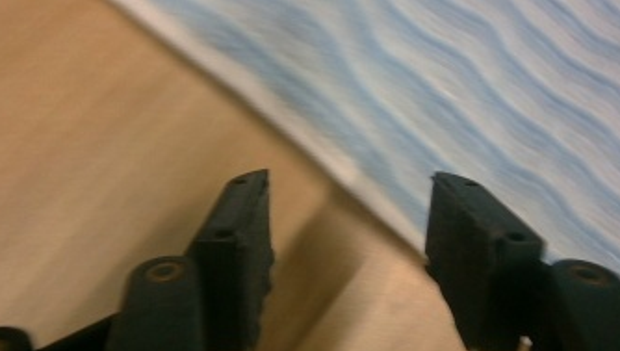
How do the spot at 554,299 and the white hem at 320,151 compare, which is closer to the camera?

the spot at 554,299

What is the Euclidean distance between the spot at 348,2 and the white hem at 320,151?

approximately 2.5 inches

distance from the spot at 80,101 to the spot at 554,299?

approximately 5.8 inches

What's the z-distance of the spot at 225,234 from the camera?

approximately 3.0 inches

need distance the spot at 225,234 to the spot at 487,140

approximately 4.6 inches

what is distance of the spot at 487,140 to the camera

approximately 6.1 inches

What's the distance from my viewpoint to the spot at 348,2?

approximately 6.3 inches

